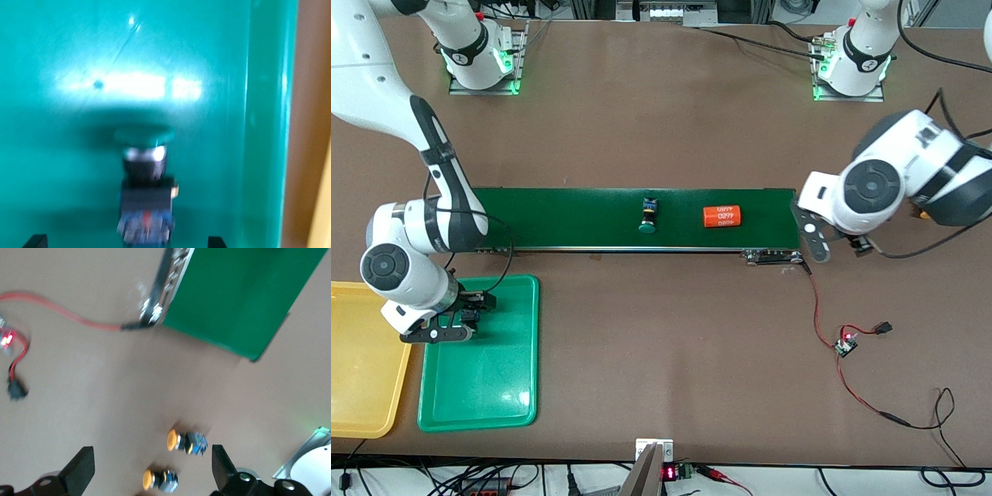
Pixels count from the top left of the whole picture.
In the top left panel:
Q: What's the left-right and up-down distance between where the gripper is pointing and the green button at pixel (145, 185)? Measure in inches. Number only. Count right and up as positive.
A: 0.4, 1.2
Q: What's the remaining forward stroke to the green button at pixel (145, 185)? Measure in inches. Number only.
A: 0.7
